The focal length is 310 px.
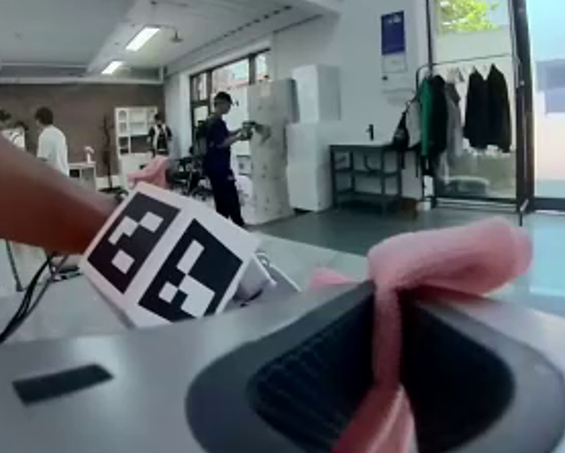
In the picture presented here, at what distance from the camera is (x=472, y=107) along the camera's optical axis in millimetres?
2081

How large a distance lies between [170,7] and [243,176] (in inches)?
103.35

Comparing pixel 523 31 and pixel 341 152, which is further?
pixel 341 152

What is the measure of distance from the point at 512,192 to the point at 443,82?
4.193ft

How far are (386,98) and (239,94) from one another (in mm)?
2816

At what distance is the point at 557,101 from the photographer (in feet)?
5.701

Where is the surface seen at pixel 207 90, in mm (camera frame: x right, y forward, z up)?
(-1447, 5286, 2290)

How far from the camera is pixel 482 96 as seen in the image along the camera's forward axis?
1977 millimetres

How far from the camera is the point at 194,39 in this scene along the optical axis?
14.750 feet

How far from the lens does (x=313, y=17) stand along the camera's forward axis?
319.5cm

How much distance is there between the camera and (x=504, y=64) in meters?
1.928

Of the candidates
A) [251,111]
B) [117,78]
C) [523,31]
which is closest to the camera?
[523,31]

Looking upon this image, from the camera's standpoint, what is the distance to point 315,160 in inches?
128.44

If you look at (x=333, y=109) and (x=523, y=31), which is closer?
(x=523, y=31)

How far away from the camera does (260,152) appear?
12.811 ft

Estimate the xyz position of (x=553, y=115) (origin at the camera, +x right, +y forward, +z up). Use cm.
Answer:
(228.6, 181.0, 83.7)

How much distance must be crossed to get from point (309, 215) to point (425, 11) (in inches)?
97.69
